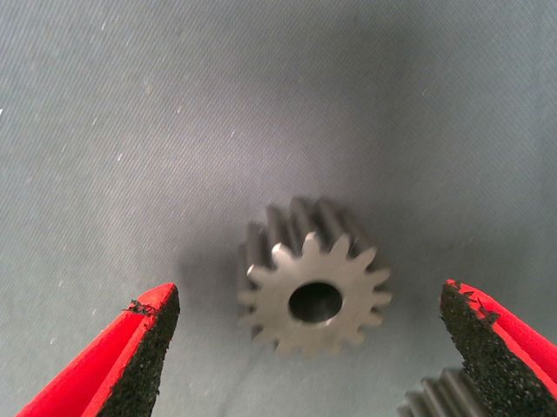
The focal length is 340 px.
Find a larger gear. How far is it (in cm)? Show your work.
Position in the image: (308, 294)
Opposite edges: (315, 204), (315, 354)
Size in the image = 354 - 204 = 150 px
Actual size ≈ 4.2 cm
Depth = focal length · actual size / size in the image = 340 · 4.2 / 150 = 9.5 cm
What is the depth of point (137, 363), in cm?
7.0
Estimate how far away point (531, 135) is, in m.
0.10
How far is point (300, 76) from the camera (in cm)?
8.8
